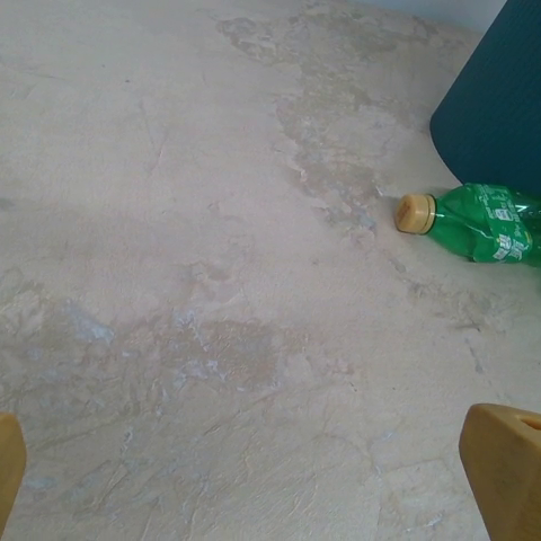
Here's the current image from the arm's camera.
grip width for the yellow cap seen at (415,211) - 30 mm
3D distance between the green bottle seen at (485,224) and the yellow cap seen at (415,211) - 54 mm
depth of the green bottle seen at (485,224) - 333 mm
